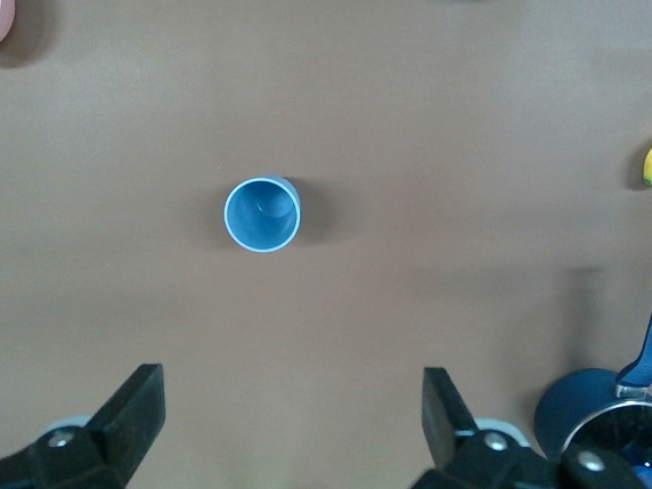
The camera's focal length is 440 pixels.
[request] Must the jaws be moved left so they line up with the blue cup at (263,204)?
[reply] yes
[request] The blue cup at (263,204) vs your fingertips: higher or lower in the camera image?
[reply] higher
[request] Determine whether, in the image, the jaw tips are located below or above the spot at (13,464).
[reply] above
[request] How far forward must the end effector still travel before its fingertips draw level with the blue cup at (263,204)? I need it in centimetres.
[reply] approximately 39.6 cm
